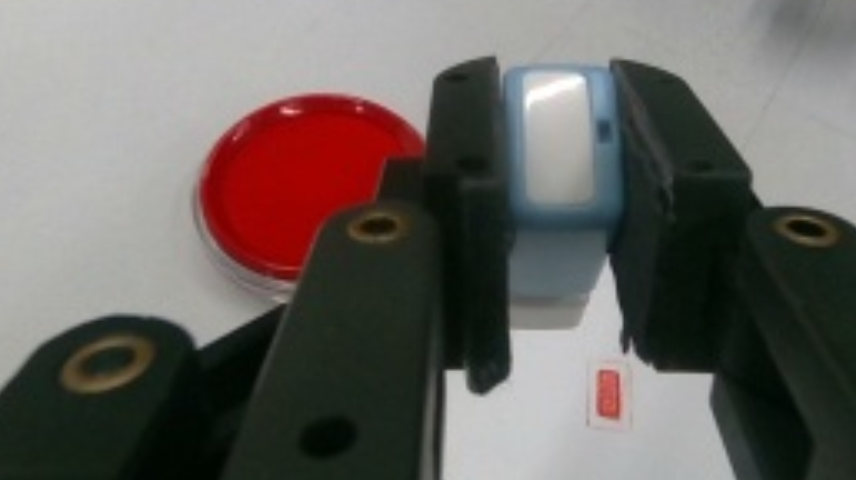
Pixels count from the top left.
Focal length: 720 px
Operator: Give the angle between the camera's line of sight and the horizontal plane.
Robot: 56°
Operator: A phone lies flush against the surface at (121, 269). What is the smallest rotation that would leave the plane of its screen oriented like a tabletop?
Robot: 0°
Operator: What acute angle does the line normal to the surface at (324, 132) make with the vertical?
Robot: 3°
